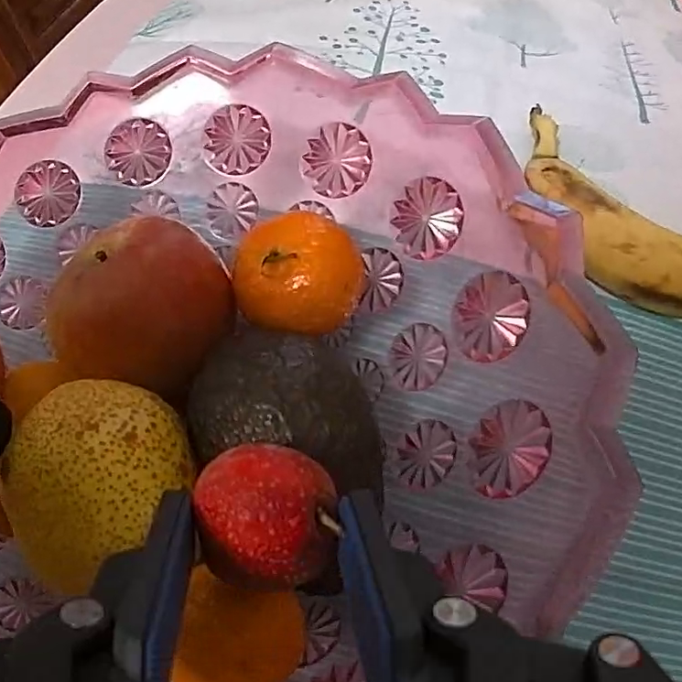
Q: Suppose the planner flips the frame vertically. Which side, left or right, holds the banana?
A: right
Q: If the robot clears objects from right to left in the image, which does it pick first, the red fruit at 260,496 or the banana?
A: the banana
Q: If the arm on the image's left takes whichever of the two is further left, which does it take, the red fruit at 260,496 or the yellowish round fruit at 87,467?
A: the yellowish round fruit
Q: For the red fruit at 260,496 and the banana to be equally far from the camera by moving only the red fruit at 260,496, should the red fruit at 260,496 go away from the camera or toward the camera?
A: away from the camera
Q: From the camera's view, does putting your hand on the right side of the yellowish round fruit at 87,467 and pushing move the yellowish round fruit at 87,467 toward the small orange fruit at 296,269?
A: no
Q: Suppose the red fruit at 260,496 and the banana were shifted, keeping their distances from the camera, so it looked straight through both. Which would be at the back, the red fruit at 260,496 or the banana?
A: the banana
